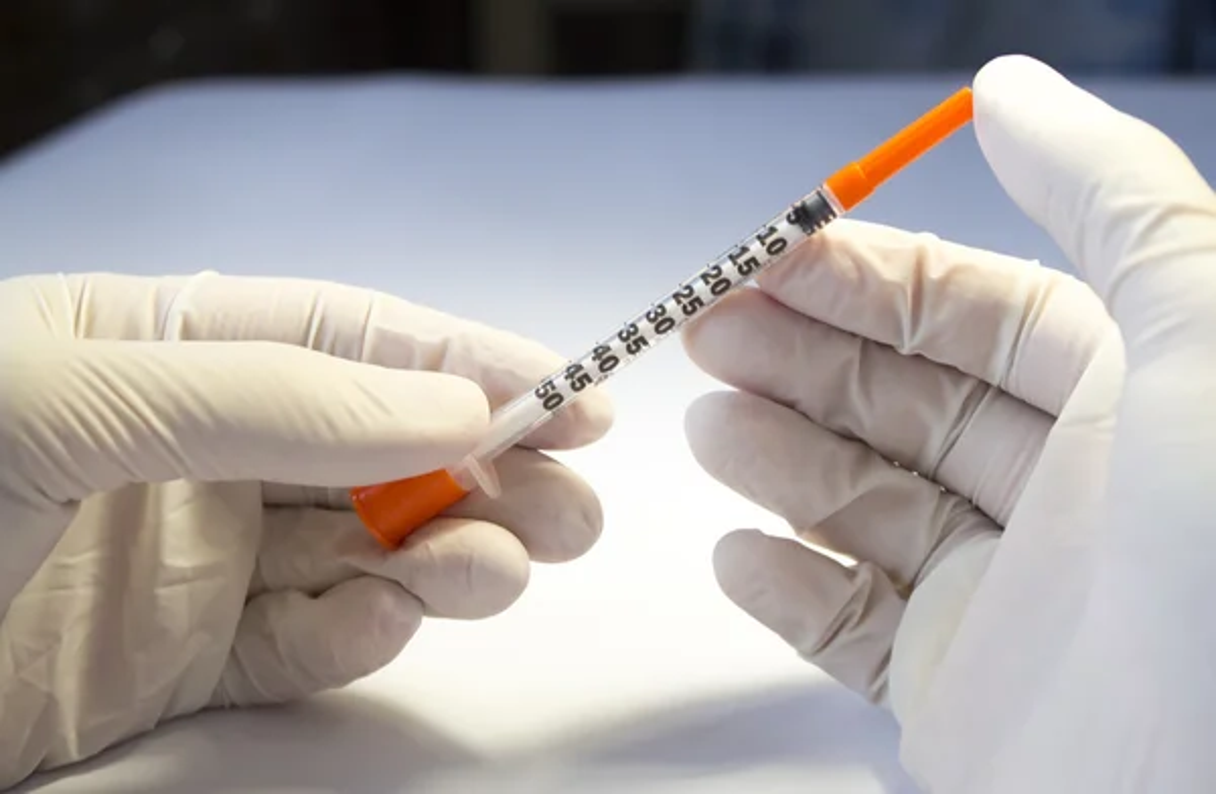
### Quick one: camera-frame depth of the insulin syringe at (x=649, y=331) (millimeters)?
Around 348 millimeters.

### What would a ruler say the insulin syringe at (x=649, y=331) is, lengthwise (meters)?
Around 0.118 meters long.

